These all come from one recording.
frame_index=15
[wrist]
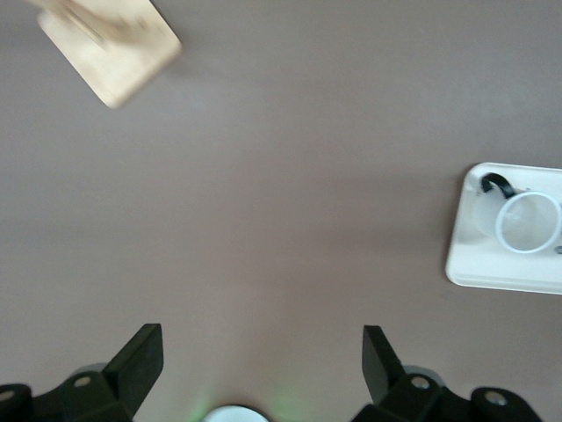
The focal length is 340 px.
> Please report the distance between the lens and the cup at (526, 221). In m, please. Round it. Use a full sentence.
From the viewpoint of this photo, the cup at (526, 221) is 0.57 metres away.
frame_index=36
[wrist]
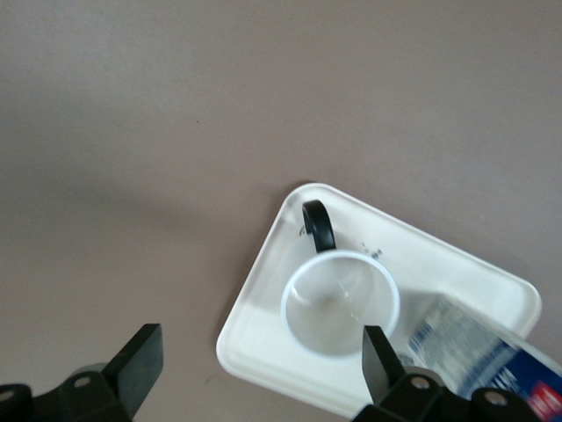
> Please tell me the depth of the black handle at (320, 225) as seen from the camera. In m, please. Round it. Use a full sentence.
From the lens, the black handle at (320, 225) is about 0.26 metres away.
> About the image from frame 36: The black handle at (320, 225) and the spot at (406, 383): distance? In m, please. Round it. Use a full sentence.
Measured in 3D, the distance from the black handle at (320, 225) to the spot at (406, 383) is 0.17 metres.
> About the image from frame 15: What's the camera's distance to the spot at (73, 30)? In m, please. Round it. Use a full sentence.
Looking through the camera, the spot at (73, 30) is about 0.53 metres away.
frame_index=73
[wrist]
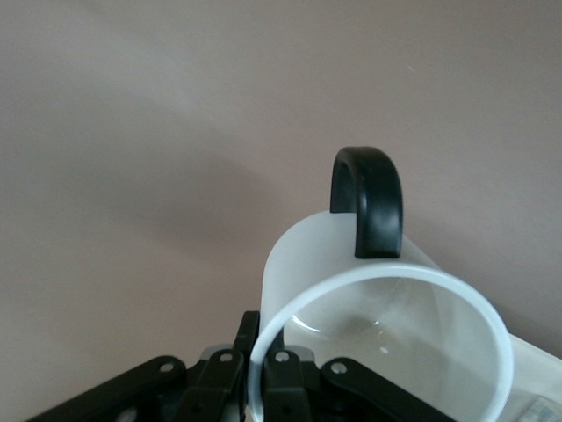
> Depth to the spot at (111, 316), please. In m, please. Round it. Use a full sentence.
Judging by eye, the spot at (111, 316) is 0.39 metres from the camera.
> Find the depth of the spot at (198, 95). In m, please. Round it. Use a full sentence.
The spot at (198, 95) has a depth from the camera of 0.35 metres.
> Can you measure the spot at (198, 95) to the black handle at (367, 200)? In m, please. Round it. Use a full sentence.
Measured point to point, the spot at (198, 95) and the black handle at (367, 200) are 0.28 metres apart.
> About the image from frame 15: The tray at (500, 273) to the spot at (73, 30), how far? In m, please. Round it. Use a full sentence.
The real-world distance between the tray at (500, 273) and the spot at (73, 30) is approximately 0.82 metres.
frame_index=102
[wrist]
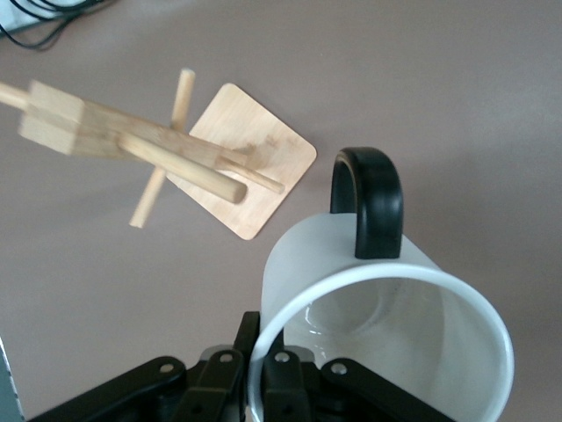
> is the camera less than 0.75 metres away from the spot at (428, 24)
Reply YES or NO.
YES
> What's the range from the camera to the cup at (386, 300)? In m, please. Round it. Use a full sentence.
Seen from the camera, the cup at (386, 300) lies at a depth of 0.20 metres.
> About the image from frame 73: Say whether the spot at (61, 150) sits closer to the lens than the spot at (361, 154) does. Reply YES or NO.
NO
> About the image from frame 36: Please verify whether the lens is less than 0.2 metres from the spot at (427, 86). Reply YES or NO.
NO
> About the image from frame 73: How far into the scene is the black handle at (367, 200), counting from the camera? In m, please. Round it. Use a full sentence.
Judging by eye, the black handle at (367, 200) is 0.12 metres from the camera.
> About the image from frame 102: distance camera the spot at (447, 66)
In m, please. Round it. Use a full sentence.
From the lens, the spot at (447, 66) is about 0.44 metres away.
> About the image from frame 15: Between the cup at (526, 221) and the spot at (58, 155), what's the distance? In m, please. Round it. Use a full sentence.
Between the cup at (526, 221) and the spot at (58, 155), the distance is 0.81 metres.
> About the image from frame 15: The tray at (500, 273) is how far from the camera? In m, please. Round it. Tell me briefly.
The depth of the tray at (500, 273) is 0.61 metres.
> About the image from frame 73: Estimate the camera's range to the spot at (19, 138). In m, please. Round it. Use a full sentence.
The estimated depth of the spot at (19, 138) from the camera is 0.36 metres.
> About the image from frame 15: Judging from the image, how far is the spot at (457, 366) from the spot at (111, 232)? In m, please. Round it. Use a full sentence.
From the spot at (457, 366) to the spot at (111, 232) it is 0.70 metres.
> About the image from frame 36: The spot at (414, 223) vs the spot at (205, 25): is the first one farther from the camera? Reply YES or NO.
YES
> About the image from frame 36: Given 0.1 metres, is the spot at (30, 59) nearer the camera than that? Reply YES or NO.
NO
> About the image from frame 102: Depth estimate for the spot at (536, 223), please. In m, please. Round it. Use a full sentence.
The picture puts the spot at (536, 223) at a depth of 0.44 metres.
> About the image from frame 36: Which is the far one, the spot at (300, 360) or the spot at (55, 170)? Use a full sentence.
Given the spot at (300, 360) and the spot at (55, 170), the farther one from the lens is the spot at (300, 360).
